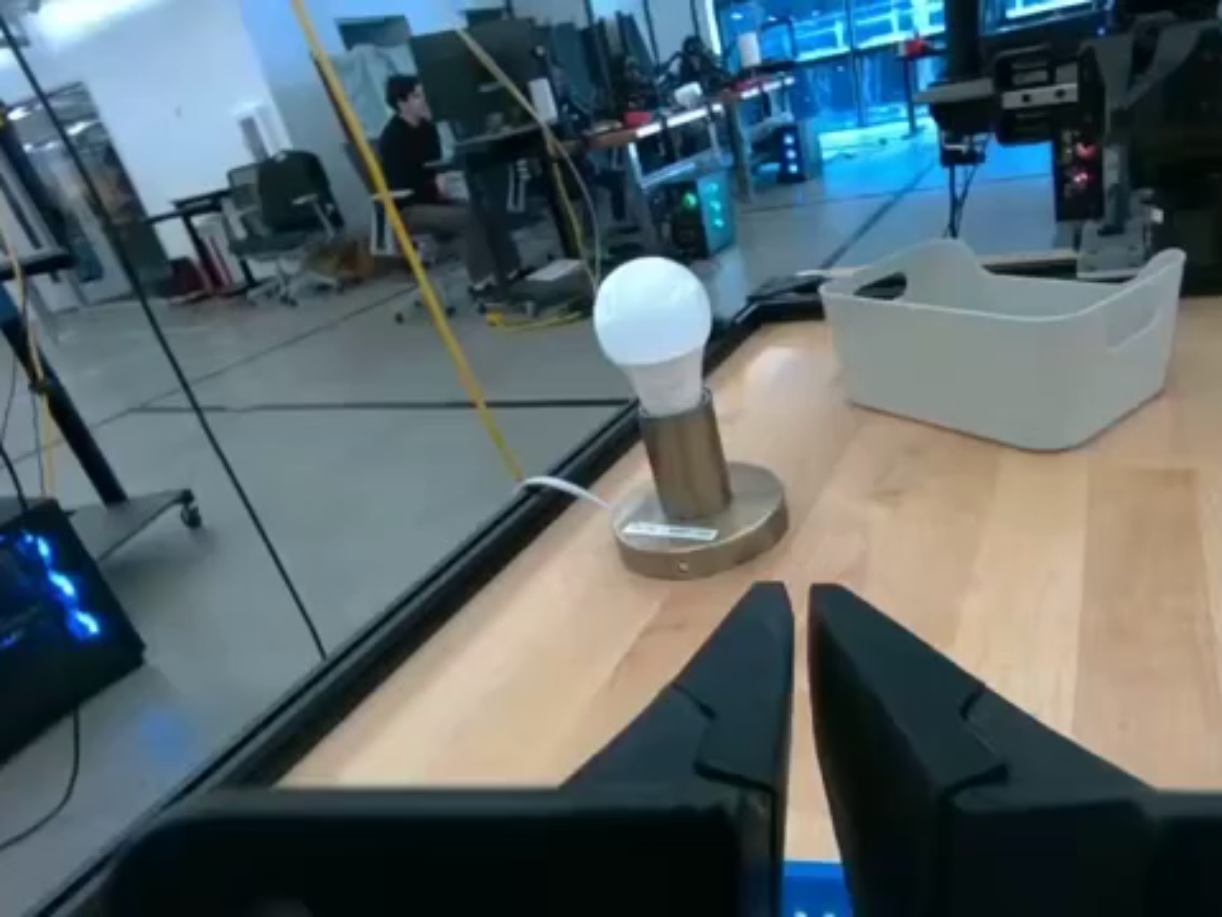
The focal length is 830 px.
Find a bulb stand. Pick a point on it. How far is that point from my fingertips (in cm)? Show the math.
Where the fingertips would meet: at (793, 611), depth ≈ 11.0 cm
Bulb stand: at (701, 520), depth ≈ 44.4 cm
Ahead = object depth − fingertip depth = 44.4 − 11.0 = 33.4 cm
Right of the fingertips ≈ -1.9 cm
Down from the fingertips ≈ 1.0 cm
Distance = √(ahead² + right² + down²) = √(33.4² + (-1.9)² + 1.0²) = 33.5 cm
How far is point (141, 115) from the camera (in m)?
5.010
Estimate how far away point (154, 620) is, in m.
2.241
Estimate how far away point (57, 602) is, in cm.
193.9
